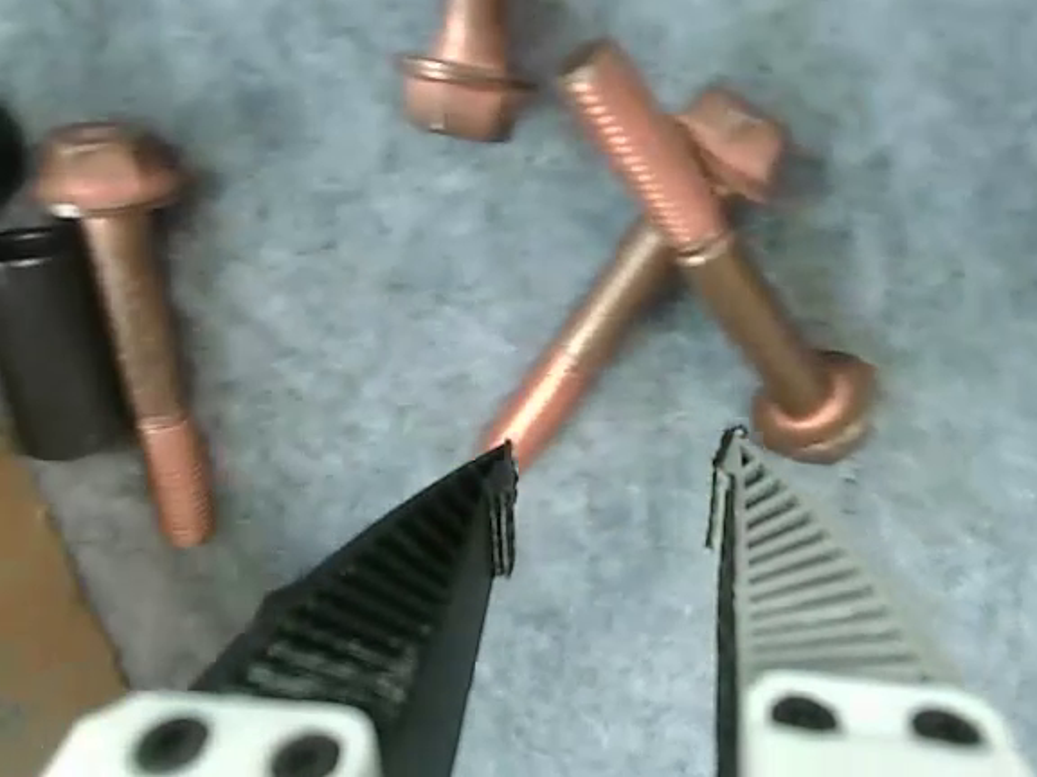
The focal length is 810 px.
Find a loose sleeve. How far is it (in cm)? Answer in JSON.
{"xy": [51, 339], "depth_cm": 12.5}
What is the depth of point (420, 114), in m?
0.113
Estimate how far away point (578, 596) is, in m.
0.160
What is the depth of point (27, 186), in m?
0.130
